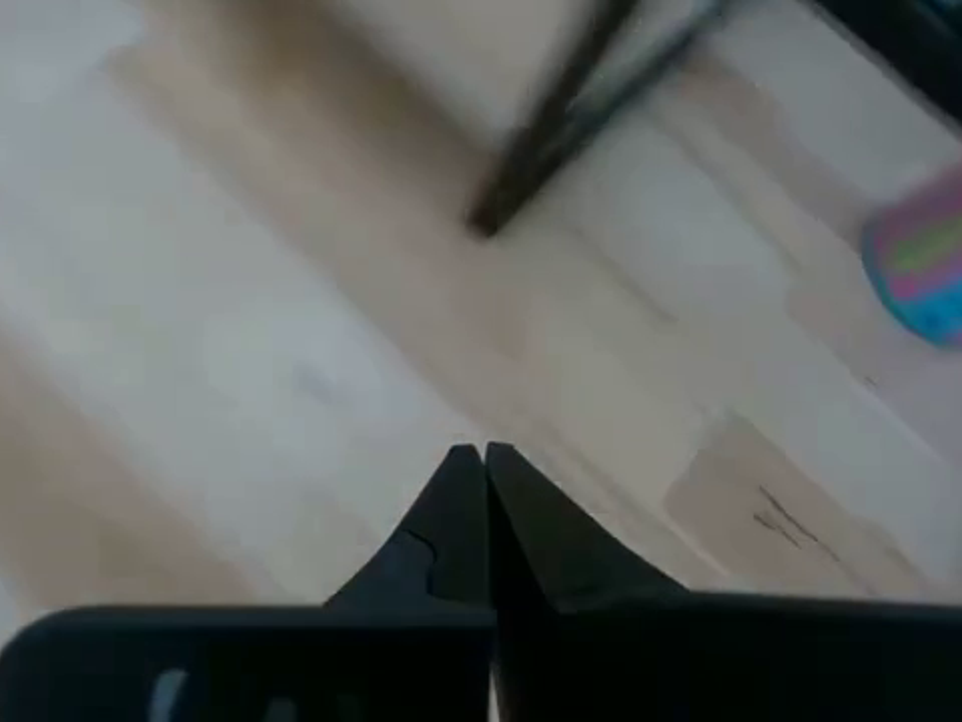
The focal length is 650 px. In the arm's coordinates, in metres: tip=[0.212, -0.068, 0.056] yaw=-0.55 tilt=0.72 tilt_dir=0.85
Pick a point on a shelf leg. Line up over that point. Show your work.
Shelf leg: at (564, 121)
Spot straight below the gripper: (401, 524)
Error right in the image ≈ 0.042 m
Error up in the image ≈ 0.114 m
Image right, in the arm's axes = (cos(yaw), sin(yaw)) = (cos(-0.55), sin(-0.55)) = (0.853, -0.523)
Image up, in the arm's axes = (-sin(yaw), cos(yaw)) = (0.523, 0.853)
Move = error right × image right + error up × image up = 0.042 × (0.853, -0.523) + 0.114 × (0.523, 0.853) = (0.095, 0.075) m
Target = tip + move = (0.212, -0.068) + (0.095, 0.075) = (0.307, 0.007) m
Distance to move = √(0.095² + 0.075²) = 0.121 m
Lined up before moving (within 0.02 m)? 0.121 ≥ 0.02, so no
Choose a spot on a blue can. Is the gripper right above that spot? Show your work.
Blue can: at (958, 253)
Spot straight below the gripper: (401, 524)
Error right in the image ≈ 0.166 m
Error up in the image ≈ 0.081 m
Image right, in the arm's axes = (cos(yaw), sin(yaw)) = (cos(-0.55), sin(-0.55)) = (0.853, -0.523)
Image up, in the arm's axes = (-sin(yaw), cos(yaw)) = (0.523, 0.853)
Move = error right × image right + error up × image up = 0.166 × (0.853, -0.523) + 0.081 × (0.523, 0.853) = (0.184, -0.018) m
Target = tip + move = (0.212, -0.068) + (0.184, -0.018) = (0.396, -0.086) m
Distance to move = √(0.184² + (-0.018)²) = 0.185 m
Lined up (within 0.02 m)? 0.185 ≥ 0.02, so no
